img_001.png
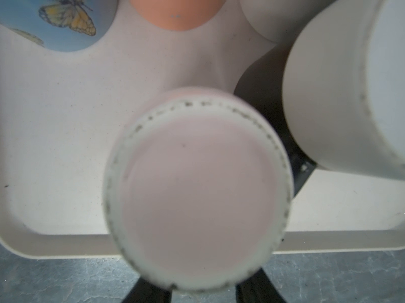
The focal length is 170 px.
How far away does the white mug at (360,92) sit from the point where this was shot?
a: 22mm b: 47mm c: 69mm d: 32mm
b: 47mm
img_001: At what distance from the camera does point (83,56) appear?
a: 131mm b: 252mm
a: 131mm
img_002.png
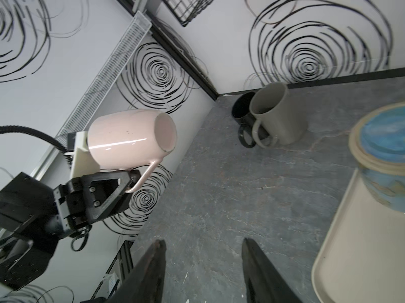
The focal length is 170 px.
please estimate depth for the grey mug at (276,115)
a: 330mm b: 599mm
a: 330mm
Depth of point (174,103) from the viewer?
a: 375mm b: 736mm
b: 736mm
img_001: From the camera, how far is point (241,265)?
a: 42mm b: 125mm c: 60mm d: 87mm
c: 60mm
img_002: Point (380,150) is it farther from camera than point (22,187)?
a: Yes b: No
b: No
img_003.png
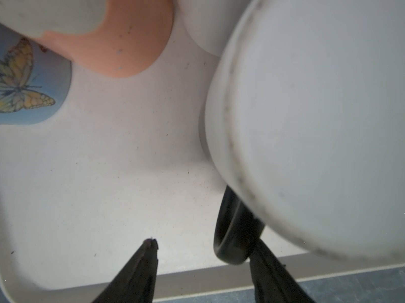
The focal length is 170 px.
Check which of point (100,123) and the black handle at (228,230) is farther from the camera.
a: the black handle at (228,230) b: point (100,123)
b: point (100,123)
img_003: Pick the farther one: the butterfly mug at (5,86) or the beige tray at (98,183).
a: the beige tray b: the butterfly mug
a: the beige tray
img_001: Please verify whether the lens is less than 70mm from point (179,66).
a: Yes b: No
b: No
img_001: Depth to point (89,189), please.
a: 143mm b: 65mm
a: 143mm
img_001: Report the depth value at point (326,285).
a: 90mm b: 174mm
b: 174mm
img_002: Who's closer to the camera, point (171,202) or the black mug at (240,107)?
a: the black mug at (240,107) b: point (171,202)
a: the black mug at (240,107)
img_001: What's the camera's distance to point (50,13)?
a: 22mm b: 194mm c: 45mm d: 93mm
d: 93mm
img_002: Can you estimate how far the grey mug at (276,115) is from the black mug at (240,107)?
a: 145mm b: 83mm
a: 145mm
